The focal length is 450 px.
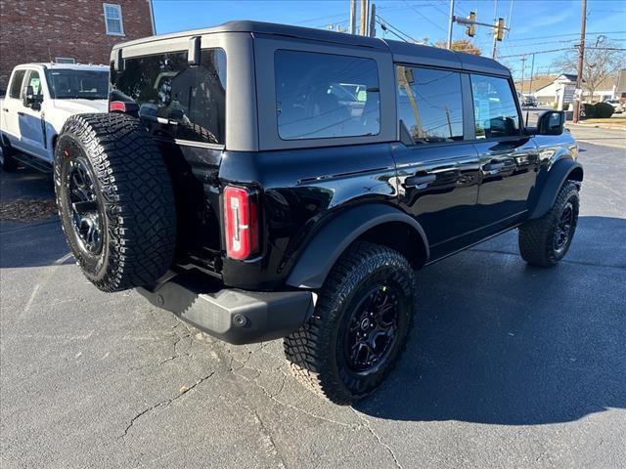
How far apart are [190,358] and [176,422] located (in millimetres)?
628

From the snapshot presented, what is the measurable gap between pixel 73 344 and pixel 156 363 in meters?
0.69

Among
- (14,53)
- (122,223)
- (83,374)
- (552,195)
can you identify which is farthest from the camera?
(14,53)

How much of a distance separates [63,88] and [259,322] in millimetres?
6602

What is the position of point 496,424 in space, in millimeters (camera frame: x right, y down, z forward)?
(1007, 1045, 2486)

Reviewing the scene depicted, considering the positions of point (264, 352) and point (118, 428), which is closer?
point (118, 428)

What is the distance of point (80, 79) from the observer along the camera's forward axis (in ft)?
23.7

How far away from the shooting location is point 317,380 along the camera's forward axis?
246cm

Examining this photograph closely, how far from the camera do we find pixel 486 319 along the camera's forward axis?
3633 mm

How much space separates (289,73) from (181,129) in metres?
0.63

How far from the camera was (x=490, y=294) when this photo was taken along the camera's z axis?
411 cm

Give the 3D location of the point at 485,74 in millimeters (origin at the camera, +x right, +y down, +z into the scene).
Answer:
(1395, -1292, 3658)

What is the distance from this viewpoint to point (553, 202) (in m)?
4.34

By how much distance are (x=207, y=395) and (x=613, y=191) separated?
350 inches

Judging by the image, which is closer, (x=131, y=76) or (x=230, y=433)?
(x=230, y=433)

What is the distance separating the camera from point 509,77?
4.03m

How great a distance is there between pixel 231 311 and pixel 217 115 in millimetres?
926

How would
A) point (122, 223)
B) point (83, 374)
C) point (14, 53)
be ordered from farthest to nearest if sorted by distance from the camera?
point (14, 53)
point (83, 374)
point (122, 223)

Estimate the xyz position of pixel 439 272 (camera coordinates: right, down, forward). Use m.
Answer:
(1.29, 0.38, 4.61)

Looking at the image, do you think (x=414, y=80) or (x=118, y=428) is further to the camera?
(x=414, y=80)

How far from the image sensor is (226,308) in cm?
212

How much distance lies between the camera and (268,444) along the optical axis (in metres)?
2.33

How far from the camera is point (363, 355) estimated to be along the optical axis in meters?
2.70
